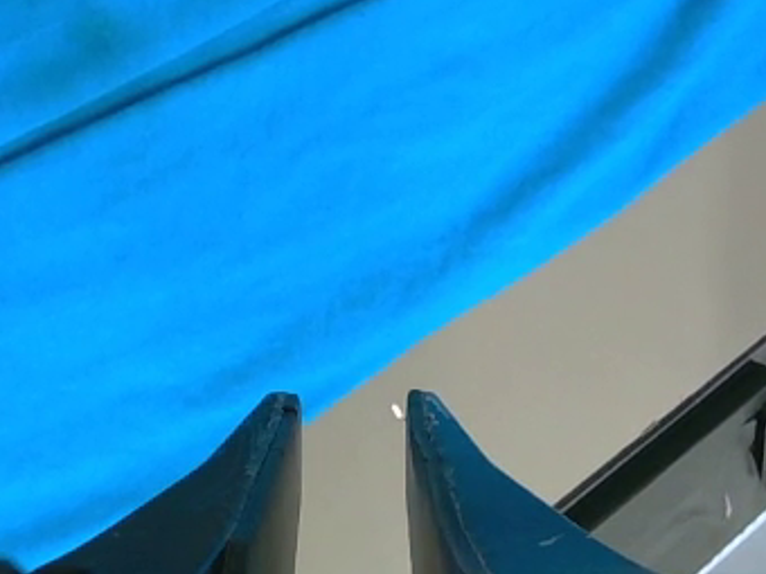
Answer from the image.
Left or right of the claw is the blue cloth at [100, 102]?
left

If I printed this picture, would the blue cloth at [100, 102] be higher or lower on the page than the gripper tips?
higher

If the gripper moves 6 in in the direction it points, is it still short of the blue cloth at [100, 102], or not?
no

